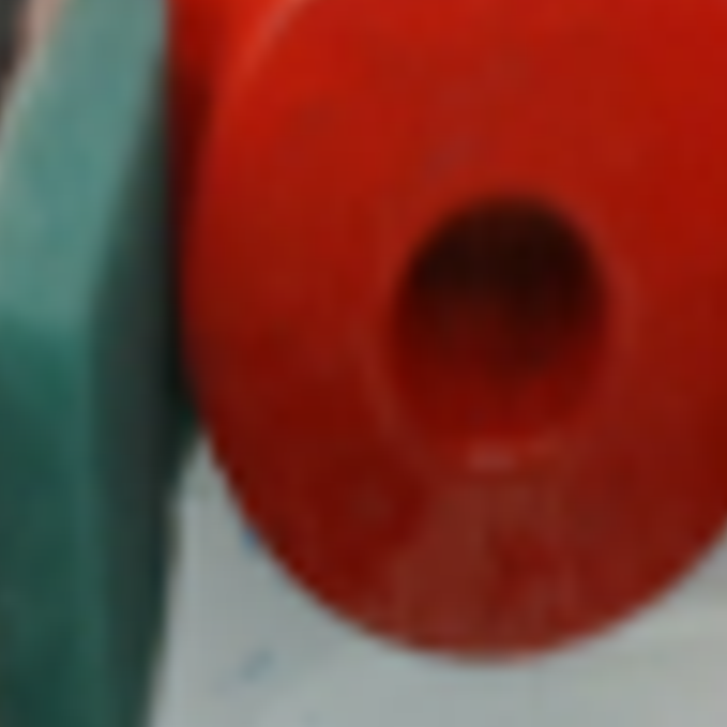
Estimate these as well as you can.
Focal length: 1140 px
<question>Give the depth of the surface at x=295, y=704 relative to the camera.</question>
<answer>320 millimeters</answer>
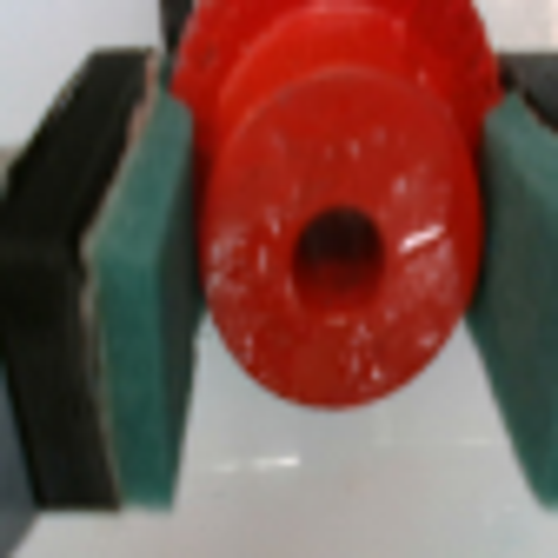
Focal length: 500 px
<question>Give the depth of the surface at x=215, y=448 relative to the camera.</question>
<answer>394 millimeters</answer>
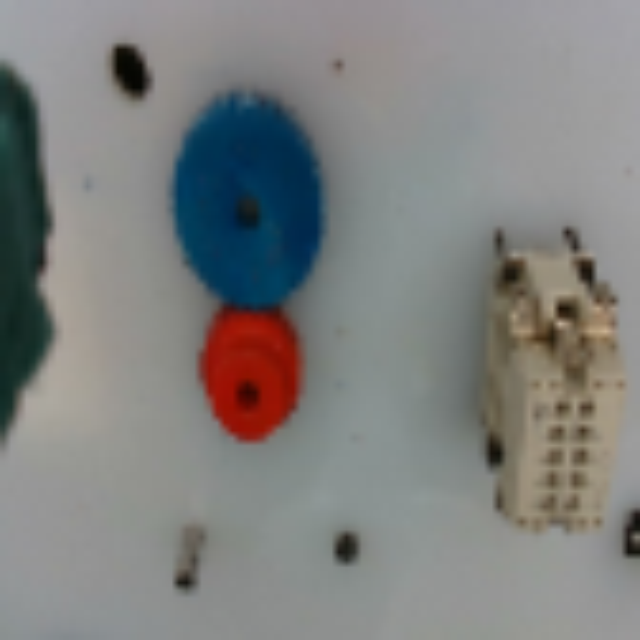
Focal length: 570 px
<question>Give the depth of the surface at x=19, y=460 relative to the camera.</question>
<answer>376 millimeters</answer>
